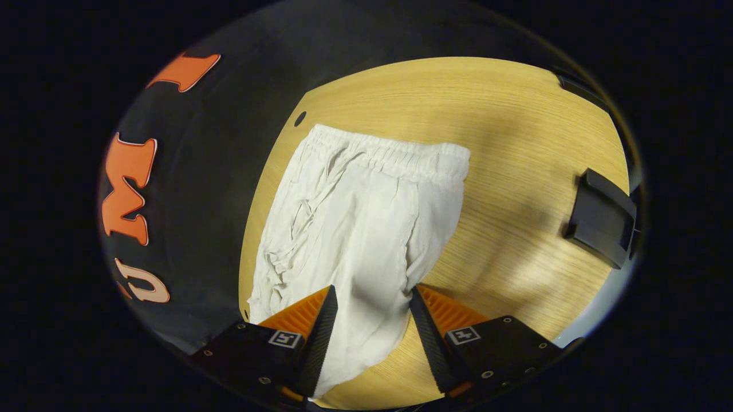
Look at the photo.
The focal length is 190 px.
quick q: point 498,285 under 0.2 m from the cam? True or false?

true

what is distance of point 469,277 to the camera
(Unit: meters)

I'd estimate 0.113 m.

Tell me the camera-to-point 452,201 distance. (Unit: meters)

Roughly 0.133 m from the viewpoint.

